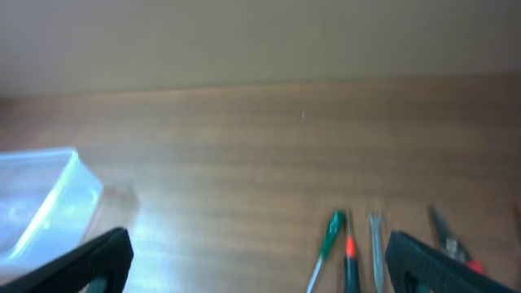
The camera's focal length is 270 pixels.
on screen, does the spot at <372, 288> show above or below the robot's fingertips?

Below.

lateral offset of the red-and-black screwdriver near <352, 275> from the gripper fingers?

Right 11.4 cm.

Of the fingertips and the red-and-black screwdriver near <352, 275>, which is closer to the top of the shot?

The fingertips.

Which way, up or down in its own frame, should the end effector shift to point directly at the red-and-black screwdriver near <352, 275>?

Down.

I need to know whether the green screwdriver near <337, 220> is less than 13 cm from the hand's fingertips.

No.

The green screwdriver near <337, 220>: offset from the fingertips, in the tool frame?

Right 11.0 cm, down 17.9 cm and forward 22.2 cm.

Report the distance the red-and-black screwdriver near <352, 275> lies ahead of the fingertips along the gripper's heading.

About 15.6 cm.

